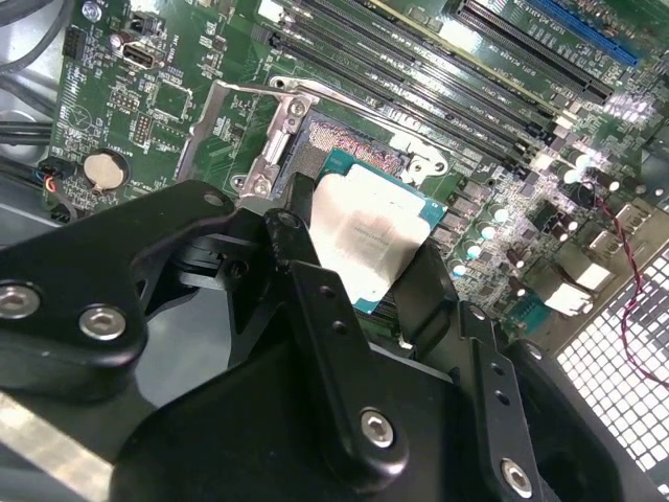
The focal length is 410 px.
How much is the distance from point (260, 374) to point (225, 252) (m)? No need to be exact.
About 0.04 m.

What depth would a depth sensor at the camera report for point (582, 214) (m)? No need to be exact.
Roughly 0.24 m from the viewpoint.

need distance point (132, 76) to point (125, 337)
In m, please. No need to be exact.
roughly 0.18 m

Compared with point (510, 154), is point (225, 252) farther from the camera? Reply YES or NO.
NO.

Check whether point (132, 76) lies at a greater depth than point (260, 374). Reply YES or NO.
YES.

What depth would a depth sensor at the camera report for point (125, 337) (m)? No need to be exact.
Its depth is about 0.06 m.

What's the length of the vector from point (582, 214) to point (510, 154) (m)? No need to be exact.
About 0.07 m apart.

Estimate depth: point (235, 196). In m, please. No need to be exact.
Depth: 0.23 m.

